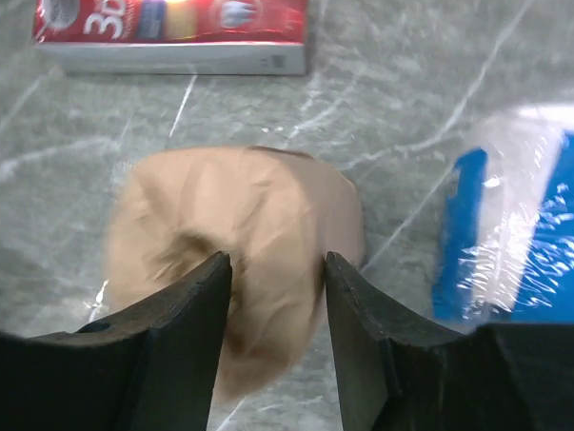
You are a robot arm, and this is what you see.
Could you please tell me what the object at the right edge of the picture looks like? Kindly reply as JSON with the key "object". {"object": "blue and white plastic package"}
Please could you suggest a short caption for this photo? Gripper over crumpled brown material
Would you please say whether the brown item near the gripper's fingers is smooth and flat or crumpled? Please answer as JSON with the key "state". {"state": "crumpled"}
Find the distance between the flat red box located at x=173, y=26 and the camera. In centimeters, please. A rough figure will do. 26
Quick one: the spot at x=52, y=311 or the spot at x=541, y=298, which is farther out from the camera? spot at x=52, y=311
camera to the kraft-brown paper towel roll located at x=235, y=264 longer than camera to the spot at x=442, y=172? No
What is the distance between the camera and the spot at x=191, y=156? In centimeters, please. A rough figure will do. 15
